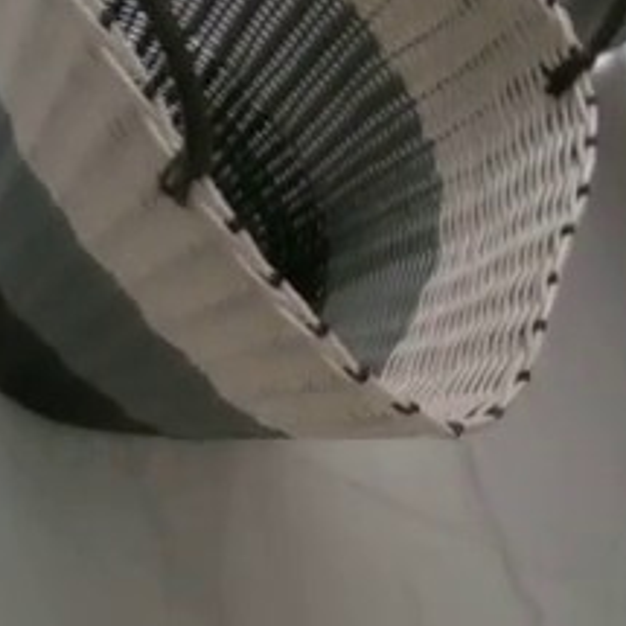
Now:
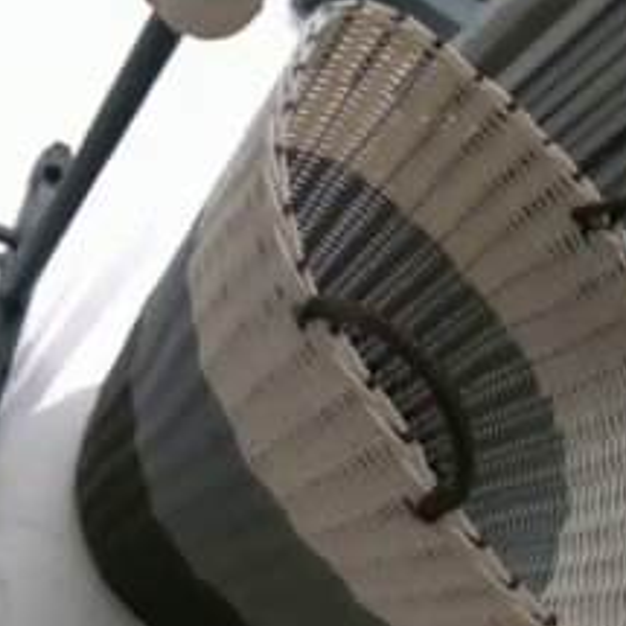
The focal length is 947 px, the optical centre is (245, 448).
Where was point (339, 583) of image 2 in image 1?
[133, 306]
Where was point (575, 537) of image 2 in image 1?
[434, 292]
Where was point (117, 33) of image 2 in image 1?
out of view
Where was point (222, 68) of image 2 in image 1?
out of view
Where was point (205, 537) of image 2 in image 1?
[12, 262]
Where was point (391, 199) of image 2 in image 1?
out of view
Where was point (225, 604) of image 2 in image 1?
[49, 348]
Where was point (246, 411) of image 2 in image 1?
[16, 89]
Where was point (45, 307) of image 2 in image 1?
out of view
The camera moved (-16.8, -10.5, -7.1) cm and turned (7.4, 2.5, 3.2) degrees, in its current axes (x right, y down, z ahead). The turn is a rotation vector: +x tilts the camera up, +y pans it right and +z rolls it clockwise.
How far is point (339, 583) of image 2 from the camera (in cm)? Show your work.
In image 1: (133, 306)
Lens distortion: small
With the camera's turn undone = (133, 306) rotated by (-7.4, -2.5, -3.2) degrees = (88, 436)
Disparity in x = 88 - 339 = -251 px
Pixels from centre = 88 - 245 = -157 px
Depth = (focal length * move right - pixels from centre * move ahead) / disparity = (947 * (-16.8) - (-157) * (-7.1)) / (-251) = (-15909.6 - 1114.7) / (-251) = -17024.3 / (-251) = 67.8 cm
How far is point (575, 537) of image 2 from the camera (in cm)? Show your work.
In image 1: (434, 292)
Lens distortion: small
With the camera's turn undone = (434, 292) rotated by (-7.4, -2.5, -3.2) degrees = (384, 407)
Disparity in x = 384 - 575 = -191 px
Pixels from centre = 384 - 245 = 139 px
Depth = (focal length * move right - pixels from centre * move ahead) / disparity = (947 * (-16.8) - 139 * (-7.1)) / (-191) = (-15909.6 - (-986.9)) / (-191) = -14922.7 / (-191) = 78.1 cm
